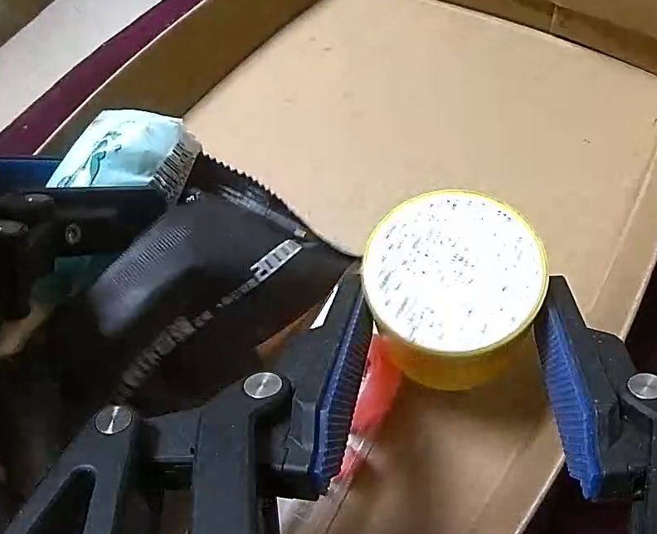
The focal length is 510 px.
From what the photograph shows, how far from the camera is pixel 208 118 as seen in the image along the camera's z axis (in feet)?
0.732

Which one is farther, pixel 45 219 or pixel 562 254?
pixel 562 254

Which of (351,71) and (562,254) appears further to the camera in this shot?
(351,71)

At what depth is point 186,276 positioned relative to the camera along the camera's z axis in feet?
0.437

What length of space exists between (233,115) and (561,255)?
0.150 metres

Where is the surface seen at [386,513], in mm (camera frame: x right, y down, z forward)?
(12, 69, 130)

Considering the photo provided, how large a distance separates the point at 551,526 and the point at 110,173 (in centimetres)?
16.1

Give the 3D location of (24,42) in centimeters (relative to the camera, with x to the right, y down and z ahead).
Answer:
(-167.5, -102.3, 215.6)

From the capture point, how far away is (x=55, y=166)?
0.168m

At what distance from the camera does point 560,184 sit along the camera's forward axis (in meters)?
0.163

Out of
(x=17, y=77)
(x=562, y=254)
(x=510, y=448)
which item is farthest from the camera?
(x=17, y=77)

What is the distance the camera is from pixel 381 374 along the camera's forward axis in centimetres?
13.5

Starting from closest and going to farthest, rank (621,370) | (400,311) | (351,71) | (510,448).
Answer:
(621,370), (400,311), (510,448), (351,71)

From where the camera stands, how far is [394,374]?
0.136m

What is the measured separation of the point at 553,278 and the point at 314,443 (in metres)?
0.064

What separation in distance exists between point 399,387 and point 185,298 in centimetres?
6.4

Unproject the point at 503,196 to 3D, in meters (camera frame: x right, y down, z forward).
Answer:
(0.060, -0.024, 0.167)

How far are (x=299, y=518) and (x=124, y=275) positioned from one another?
8.1cm

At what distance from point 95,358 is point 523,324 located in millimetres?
109

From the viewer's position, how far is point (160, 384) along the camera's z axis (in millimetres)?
137

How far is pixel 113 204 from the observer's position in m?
0.137

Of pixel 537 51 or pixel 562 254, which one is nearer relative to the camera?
pixel 562 254

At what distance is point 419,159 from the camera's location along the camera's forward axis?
0.599 feet
